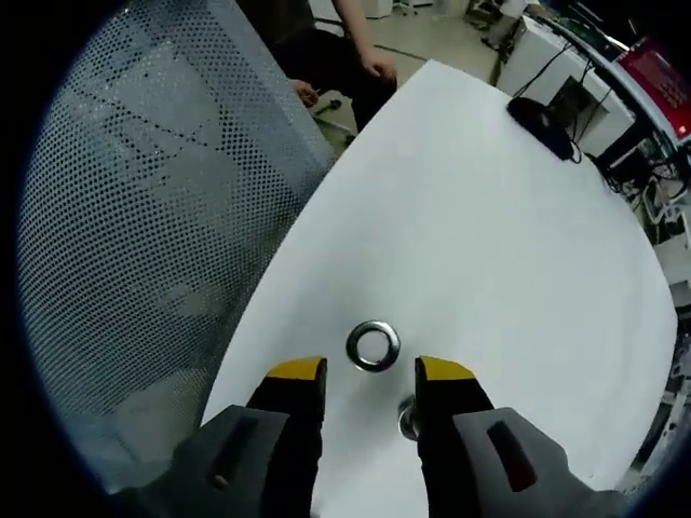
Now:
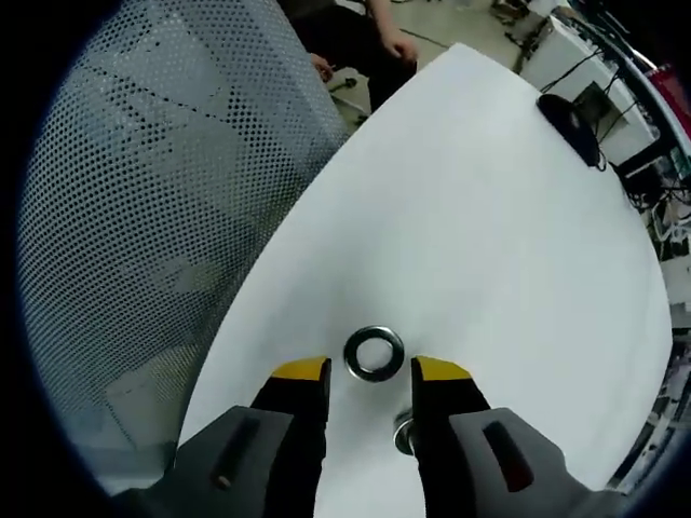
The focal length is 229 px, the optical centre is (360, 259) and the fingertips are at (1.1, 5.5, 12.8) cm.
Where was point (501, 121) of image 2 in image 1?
[475, 130]
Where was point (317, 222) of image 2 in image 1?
[315, 236]
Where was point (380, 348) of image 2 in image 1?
[378, 340]
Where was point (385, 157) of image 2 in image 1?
[372, 172]
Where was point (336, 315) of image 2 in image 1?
[338, 316]
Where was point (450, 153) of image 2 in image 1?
[430, 164]
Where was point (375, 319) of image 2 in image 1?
[372, 315]
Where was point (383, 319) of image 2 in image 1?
[379, 315]
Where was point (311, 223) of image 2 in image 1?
[309, 237]
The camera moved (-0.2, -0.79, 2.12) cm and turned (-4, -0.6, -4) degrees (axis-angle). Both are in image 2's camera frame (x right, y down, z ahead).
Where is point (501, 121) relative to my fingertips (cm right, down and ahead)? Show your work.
Same point in image 1: (475, 130)
Lens distortion: too large to triangulate
Estimated depth ≈ 16.4 cm
Right of the camera ≈ 13.9 cm
Down from the camera ≈ -13.7 cm
From the fingertips = (right, down, depth) - fingertips = (13.9, -13.7, 16.4) - (1.1, 5.5, 12.8) = (12.8, -19.2, 3.6) cm
Between the fingers? no
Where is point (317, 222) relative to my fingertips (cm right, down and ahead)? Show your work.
Same point in image 1: (315, 236)
Lens distortion: small
With the camera's turn undone = (315, 236) rotated by (4, 0.6, 4) degrees = (319, 217)
Parallax in y = 217 - 222 = -5 px, too small to triangulate
Estimated depth ≈ 14.3 cm
Right of the camera = (x - centre x) * depth / focal length = (317 - 360) * 14.3 / 229 = -2.7 cm
Down from the camera = (y - centre y) * depth / focal length = (222 - 259) * 14.3 / 229 = -2.3 cm
From the fingertips = (right, down, depth) - fingertips = (-2.7, -2.3, 14.3) - (1.1, 5.5, 12.8) = (-3.8, -7.8, 1.5) cm
Between the fingers? no
